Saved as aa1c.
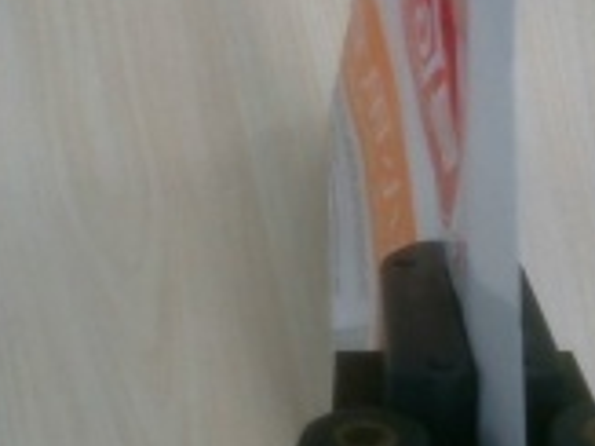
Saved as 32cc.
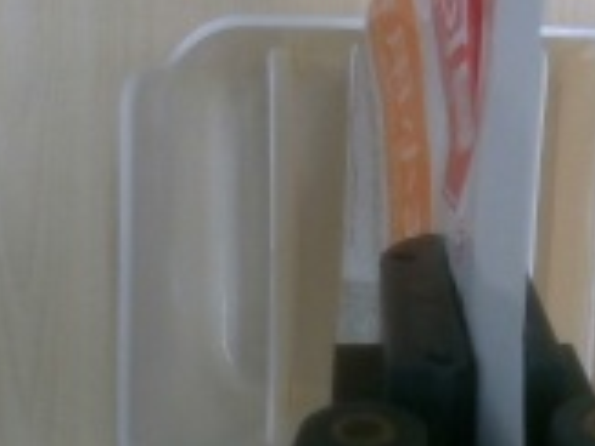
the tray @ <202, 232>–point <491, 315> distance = 0.234m
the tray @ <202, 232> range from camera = 0.307m
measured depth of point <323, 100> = 0.298m
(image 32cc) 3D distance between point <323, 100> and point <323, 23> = 0.057m
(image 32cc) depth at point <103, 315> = 0.318m
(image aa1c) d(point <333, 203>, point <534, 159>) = 0.074m
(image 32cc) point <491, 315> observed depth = 0.079m
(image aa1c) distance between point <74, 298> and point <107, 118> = 0.061m
